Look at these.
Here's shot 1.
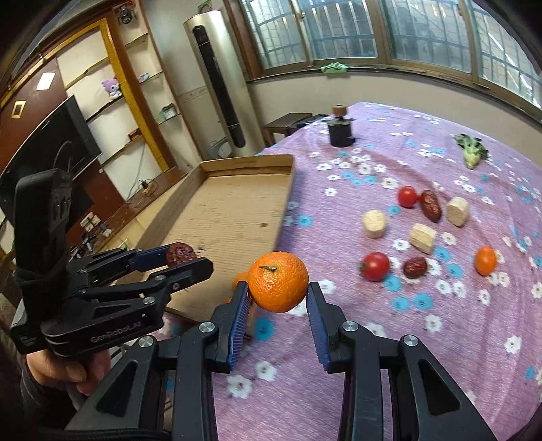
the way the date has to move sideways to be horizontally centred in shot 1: left.
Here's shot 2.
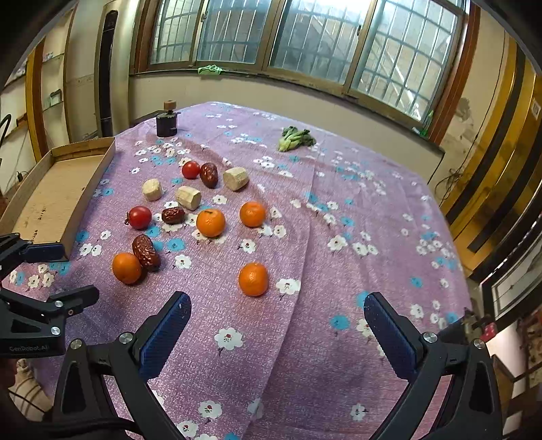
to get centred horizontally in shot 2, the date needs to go right.
